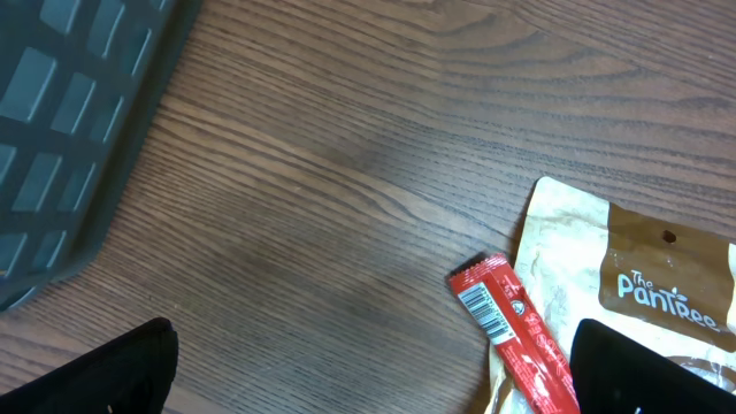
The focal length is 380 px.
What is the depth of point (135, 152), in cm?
22.4
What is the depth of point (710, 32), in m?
0.225
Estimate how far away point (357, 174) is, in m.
0.225
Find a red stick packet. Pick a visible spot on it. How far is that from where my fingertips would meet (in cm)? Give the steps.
Where the fingertips would meet: at (365, 340), depth: about 9.5 cm
Red stick packet: at (489, 291), depth: about 20.5 cm
Ahead = object depth - fingertip depth = 20.5 - 9.5 = 11.0 cm
Right of the fingertips: about 6.7 cm
Down from the fingertips: about 1.2 cm
Total distance = sqrt(ahead^2 + right^2 + down^2) = sqrt(11.0^2 + 6.7^2 + 1.2^2) = 12.9 cm
